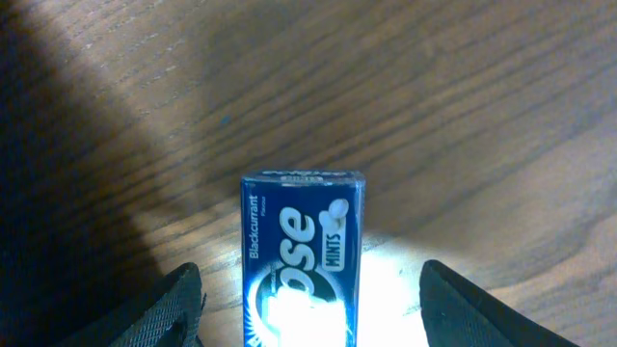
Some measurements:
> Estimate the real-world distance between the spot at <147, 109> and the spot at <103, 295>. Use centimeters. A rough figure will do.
I'd say 8 centimeters.
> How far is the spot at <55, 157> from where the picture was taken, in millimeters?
Maybe 126 millimeters.
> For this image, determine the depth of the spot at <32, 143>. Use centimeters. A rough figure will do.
Around 13 centimeters.
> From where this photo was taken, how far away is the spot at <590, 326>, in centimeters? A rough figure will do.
About 11 centimeters.
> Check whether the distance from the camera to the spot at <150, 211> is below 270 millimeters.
Yes
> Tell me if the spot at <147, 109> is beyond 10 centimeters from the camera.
Yes
